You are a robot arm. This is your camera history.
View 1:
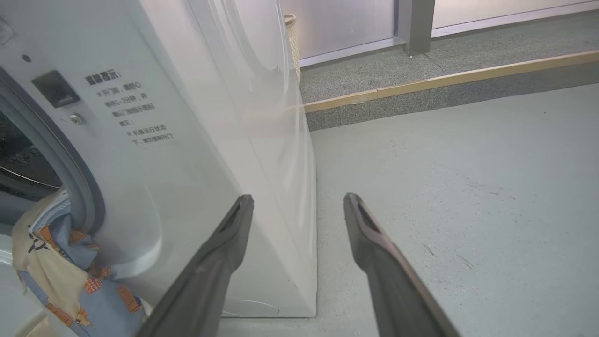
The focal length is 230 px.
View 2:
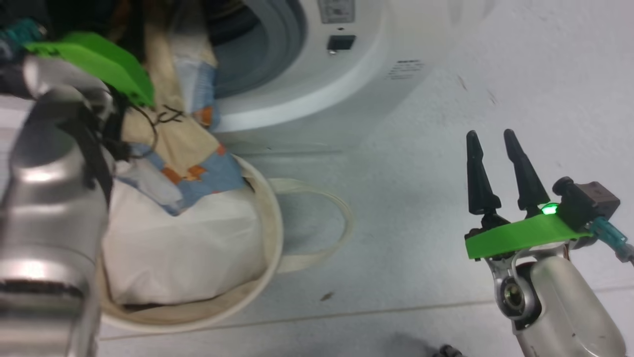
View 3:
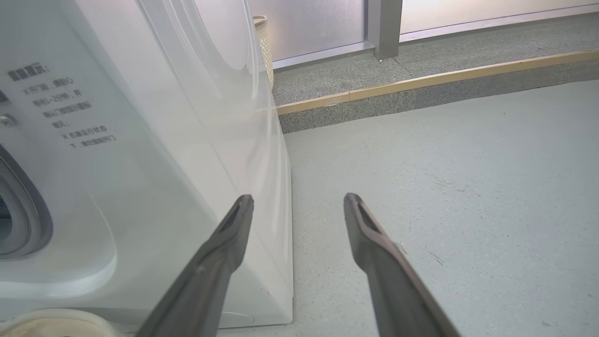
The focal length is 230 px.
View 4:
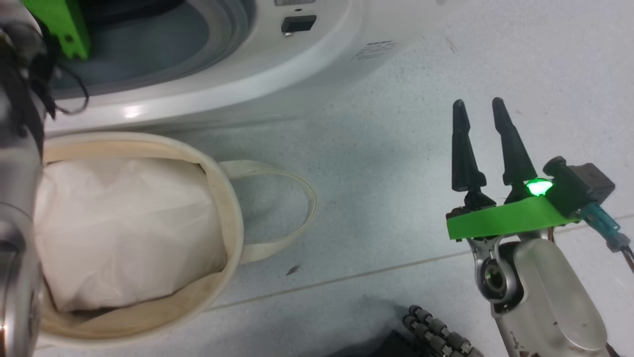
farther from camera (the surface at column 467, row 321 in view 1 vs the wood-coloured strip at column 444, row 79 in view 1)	The wood-coloured strip at column 444, row 79 in view 1.
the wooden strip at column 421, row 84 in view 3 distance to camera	72 cm.
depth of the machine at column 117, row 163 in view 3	13 cm.
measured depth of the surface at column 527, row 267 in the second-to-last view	38 cm.
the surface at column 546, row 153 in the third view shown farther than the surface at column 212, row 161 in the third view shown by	35 cm.
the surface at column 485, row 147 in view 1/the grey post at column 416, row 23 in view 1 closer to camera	The surface at column 485, row 147 in view 1.
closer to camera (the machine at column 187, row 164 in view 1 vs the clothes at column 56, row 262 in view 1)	The machine.
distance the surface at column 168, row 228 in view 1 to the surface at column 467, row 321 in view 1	45 cm.
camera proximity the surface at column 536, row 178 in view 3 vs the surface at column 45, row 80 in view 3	The surface at column 45, row 80 in view 3.
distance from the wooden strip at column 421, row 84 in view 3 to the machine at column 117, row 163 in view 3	81 cm.
